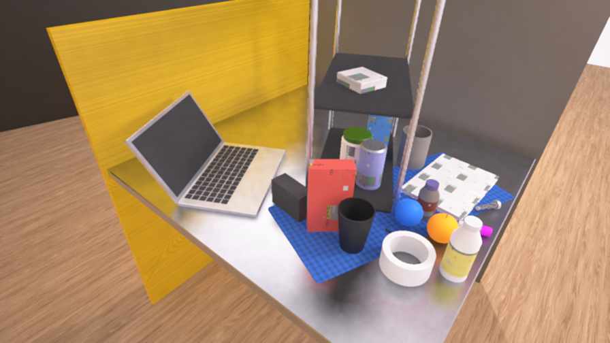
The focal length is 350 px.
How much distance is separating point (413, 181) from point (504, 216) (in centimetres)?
23.0

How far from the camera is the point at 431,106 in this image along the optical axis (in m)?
1.240

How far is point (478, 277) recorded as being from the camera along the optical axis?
1.429m

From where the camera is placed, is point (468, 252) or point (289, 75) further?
point (289, 75)

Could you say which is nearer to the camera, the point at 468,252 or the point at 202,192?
the point at 468,252

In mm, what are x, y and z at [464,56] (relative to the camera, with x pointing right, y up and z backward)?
(506, 363, -1099)

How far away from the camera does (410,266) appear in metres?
0.653

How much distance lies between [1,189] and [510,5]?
8.043 ft

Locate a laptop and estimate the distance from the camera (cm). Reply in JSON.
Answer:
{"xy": [204, 161], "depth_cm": 97.6}

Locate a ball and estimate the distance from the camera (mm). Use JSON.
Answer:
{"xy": [408, 212], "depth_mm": 773}

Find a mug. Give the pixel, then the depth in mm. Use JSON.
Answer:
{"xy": [417, 147], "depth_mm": 963}

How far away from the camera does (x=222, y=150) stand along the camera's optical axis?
104.3cm

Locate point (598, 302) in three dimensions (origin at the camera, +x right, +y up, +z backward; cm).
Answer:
(116.7, -52.0, -137.8)

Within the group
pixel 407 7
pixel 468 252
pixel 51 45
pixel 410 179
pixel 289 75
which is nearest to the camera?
pixel 468 252

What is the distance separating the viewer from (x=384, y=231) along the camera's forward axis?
2.606 ft

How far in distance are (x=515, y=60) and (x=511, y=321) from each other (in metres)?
0.945

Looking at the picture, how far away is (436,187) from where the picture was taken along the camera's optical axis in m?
0.780

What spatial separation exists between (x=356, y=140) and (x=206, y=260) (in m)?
0.917

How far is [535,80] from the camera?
1.006 metres

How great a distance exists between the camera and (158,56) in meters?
0.967

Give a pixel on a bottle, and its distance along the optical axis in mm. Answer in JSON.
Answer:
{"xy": [461, 250], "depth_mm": 639}
